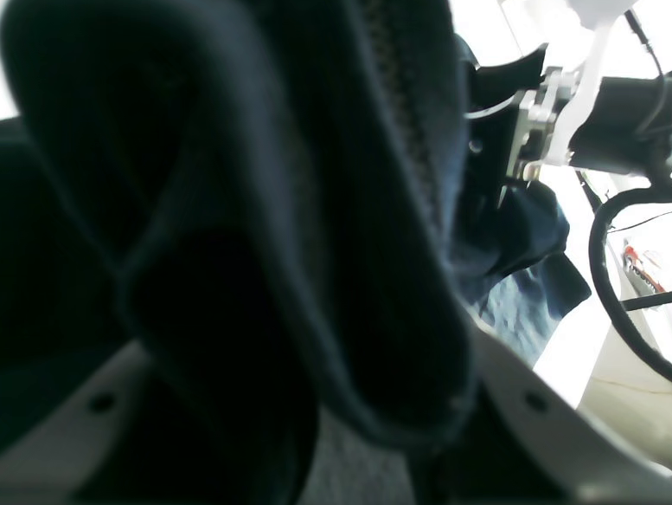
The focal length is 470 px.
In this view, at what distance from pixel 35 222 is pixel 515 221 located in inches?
10.68

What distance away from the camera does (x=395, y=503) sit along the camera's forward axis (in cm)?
22.1

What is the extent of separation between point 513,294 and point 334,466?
213 mm

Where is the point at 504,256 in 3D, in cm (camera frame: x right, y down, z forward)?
(11.4, 0.3, 32.1)

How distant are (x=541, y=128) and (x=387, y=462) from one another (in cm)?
18.7

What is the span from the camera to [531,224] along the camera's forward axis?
1.043 feet

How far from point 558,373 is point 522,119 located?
9.09 inches

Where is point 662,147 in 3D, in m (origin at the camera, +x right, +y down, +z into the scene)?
(0.173, -0.056, 0.251)

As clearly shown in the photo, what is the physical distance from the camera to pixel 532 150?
0.833ft

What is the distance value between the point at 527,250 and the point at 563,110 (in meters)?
0.103

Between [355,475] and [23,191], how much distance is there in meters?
0.175

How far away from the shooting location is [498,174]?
0.268m

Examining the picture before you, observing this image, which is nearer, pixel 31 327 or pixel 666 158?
pixel 31 327

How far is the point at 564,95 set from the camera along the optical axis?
25.4 centimetres

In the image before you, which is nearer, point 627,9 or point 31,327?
point 31,327

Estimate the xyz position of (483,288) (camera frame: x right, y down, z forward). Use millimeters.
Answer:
(101, 25, 325)

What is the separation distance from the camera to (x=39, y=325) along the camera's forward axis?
0.157 m

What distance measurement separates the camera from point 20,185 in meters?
0.157

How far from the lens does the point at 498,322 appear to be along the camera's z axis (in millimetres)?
336

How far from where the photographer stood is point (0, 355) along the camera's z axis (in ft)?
0.489
